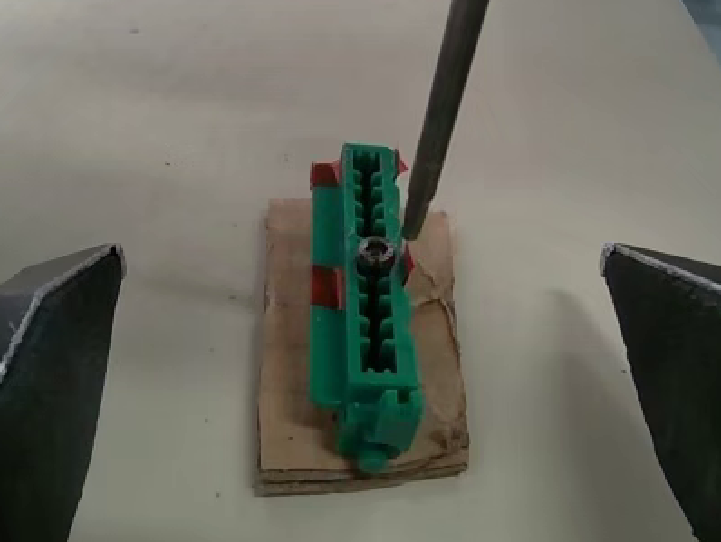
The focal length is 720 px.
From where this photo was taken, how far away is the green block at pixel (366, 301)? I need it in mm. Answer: roughly 91 mm
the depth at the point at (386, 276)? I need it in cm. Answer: roughly 9.2 cm
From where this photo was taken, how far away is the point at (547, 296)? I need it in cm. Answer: roughly 11.1 cm
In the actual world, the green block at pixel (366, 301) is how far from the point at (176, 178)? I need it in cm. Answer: roughly 4.8 cm
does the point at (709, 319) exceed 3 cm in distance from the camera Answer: yes
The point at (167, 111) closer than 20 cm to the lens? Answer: yes
